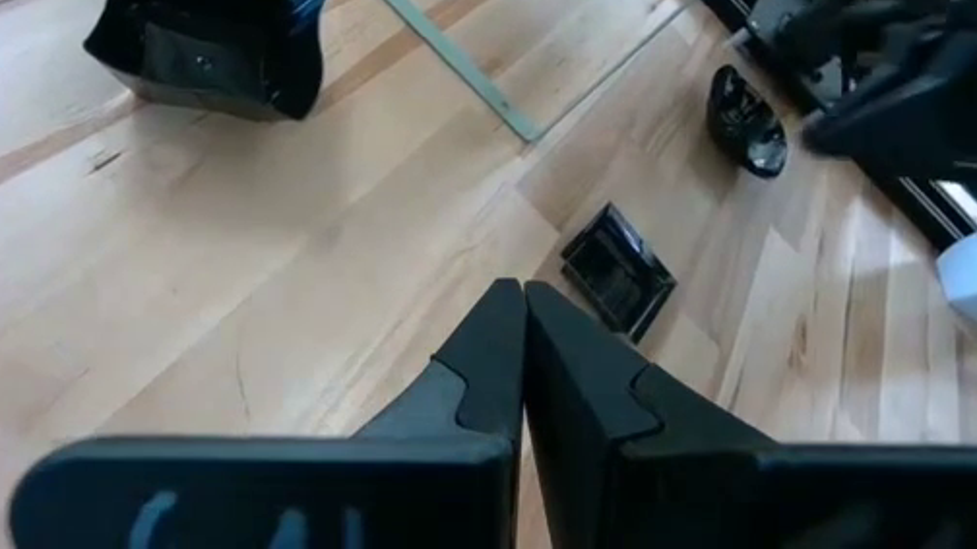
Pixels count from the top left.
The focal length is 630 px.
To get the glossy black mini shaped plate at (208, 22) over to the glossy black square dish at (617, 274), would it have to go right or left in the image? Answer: Right.
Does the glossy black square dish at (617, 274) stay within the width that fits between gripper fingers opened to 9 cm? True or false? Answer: True.
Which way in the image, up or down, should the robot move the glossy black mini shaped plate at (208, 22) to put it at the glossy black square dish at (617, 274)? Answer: Down.
